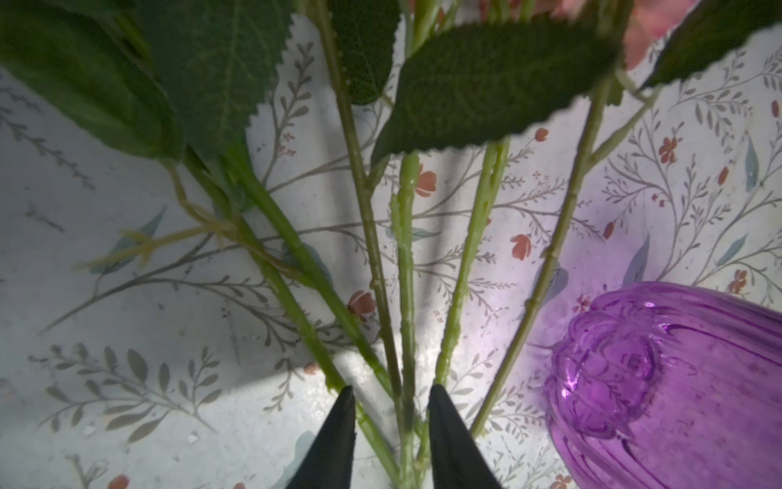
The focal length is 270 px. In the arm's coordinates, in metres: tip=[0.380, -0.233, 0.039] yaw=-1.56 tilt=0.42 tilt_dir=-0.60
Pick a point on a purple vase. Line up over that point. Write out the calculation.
Purple vase: at (707, 349)
Where the gripper would land: (376, 368)
Offset right in the picture ≈ 0.113 m
Offset up in the picture ≈ 0.014 m
Picture right, in the arm's axes = (cos(yaw), sin(yaw)) = (cos(-1.56), sin(-1.56)) = (0.011, -1.000)
Picture up, in the arm's axes = (-sin(yaw), cos(yaw)) = (1.000, 0.011)
Move = offset right × picture right + offset up × picture up = 0.113 × (0.011, -1.000) + 0.014 × (1.000, 0.011) = (0.015, -0.113) m
Target = tip + move = (0.380, -0.233) + (0.015, -0.113) = (0.395, -0.346) m
Length of the move = √(0.015² + (-0.113)²) = 0.114 m
Already lined up (within 0.02 m)? 0.114 ≥ 0.02, so no
